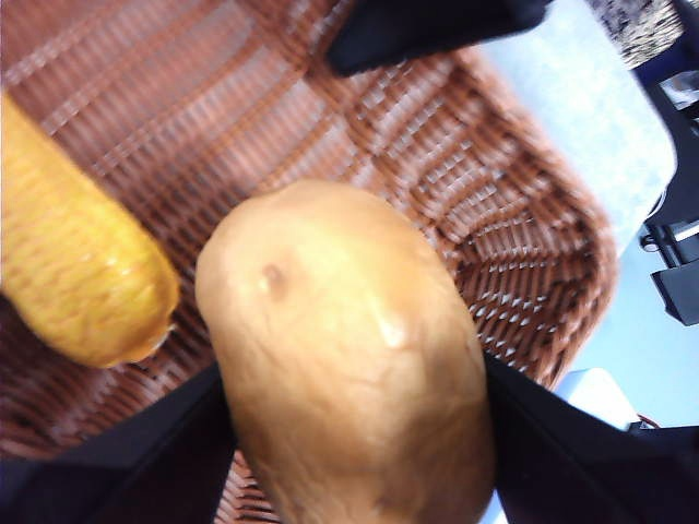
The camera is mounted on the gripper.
For this image, determine the depth of the point at [355, 36]. Measure in inches. Roughly is fine. Reply in plain English.
=> The distance between the lens and the point at [355, 36] is 8 inches.
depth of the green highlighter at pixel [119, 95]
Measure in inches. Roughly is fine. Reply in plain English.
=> The camera can't see the green highlighter from here.
